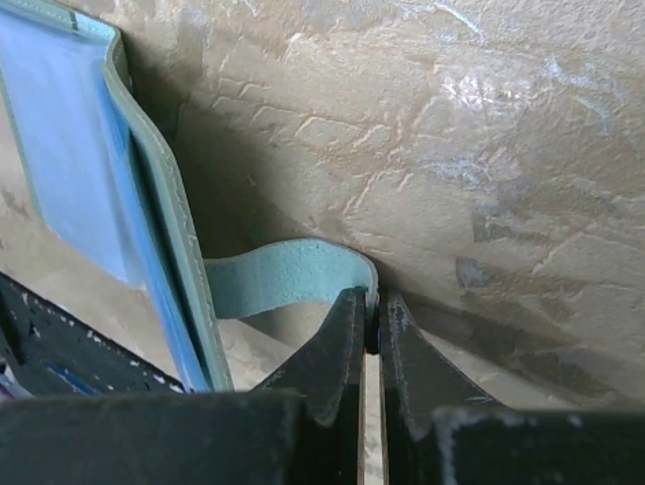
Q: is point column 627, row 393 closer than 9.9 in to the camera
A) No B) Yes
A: B) Yes
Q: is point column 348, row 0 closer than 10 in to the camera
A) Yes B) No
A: A) Yes
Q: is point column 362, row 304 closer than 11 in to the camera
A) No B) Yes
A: B) Yes
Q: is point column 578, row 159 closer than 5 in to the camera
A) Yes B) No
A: A) Yes
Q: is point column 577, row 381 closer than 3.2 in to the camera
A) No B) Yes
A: A) No
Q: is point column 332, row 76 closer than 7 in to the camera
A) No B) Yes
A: B) Yes
